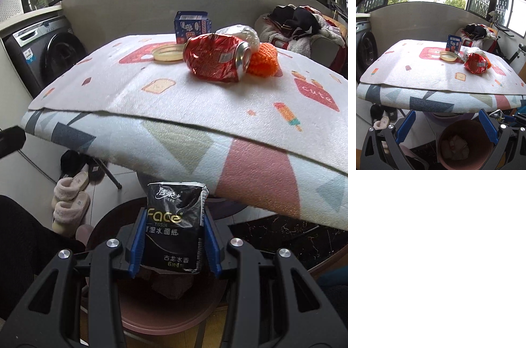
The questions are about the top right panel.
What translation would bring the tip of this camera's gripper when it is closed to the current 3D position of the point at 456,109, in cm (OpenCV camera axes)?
(3.1, 2.7, 7.3)

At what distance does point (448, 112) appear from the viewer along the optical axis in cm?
20.0

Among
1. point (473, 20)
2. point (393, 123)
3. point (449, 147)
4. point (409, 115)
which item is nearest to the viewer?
point (409, 115)

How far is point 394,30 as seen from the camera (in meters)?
0.77

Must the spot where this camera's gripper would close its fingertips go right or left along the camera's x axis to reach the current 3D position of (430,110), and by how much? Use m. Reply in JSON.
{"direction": "left", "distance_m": 0.035}

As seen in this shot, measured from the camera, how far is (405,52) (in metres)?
0.39

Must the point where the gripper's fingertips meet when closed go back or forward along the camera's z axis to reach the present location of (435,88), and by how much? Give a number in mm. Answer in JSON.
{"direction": "forward", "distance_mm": 104}

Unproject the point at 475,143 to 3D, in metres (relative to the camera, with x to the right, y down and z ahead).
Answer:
(0.196, 0.347, 0.353)

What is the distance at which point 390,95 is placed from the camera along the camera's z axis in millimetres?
202

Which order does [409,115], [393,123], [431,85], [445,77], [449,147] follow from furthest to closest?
[393,123] > [449,147] > [445,77] > [431,85] > [409,115]

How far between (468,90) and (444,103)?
90 millimetres

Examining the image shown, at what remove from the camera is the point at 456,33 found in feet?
3.86

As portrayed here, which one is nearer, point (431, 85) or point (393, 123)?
point (431, 85)

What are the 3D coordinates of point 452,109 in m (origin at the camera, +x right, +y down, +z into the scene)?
(0.029, 0.063, 0.202)

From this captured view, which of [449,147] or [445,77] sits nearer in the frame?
[445,77]

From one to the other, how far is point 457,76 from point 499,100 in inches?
7.08

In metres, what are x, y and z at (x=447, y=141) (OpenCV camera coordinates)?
(0.032, 0.320, 0.376)

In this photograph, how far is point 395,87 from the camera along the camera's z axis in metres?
0.22

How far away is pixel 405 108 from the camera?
19.3 centimetres

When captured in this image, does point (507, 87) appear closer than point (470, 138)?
Yes

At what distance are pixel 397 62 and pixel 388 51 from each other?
0.19 meters

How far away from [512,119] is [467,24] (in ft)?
4.75

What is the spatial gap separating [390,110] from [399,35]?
962 millimetres

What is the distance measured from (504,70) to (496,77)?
17.5cm

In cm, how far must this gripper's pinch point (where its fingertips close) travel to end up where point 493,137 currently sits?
8.8

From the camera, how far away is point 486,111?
21.0 centimetres

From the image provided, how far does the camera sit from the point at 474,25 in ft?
3.28
